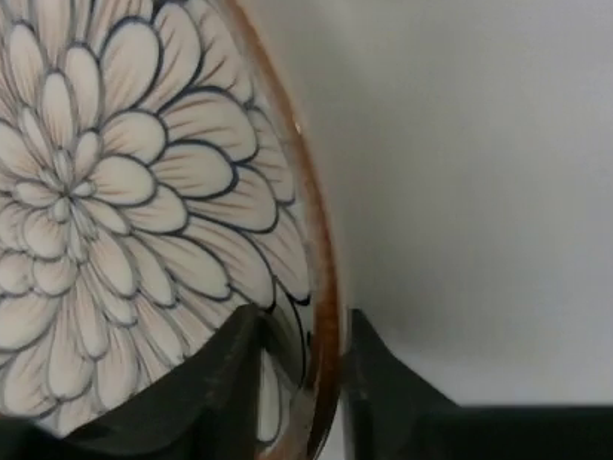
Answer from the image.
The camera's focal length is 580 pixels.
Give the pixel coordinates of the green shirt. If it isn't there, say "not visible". not visible
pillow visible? nope
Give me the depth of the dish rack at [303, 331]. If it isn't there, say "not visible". not visible
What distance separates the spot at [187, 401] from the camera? 8.4 centimetres
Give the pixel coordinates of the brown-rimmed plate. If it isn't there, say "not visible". [58, 171]
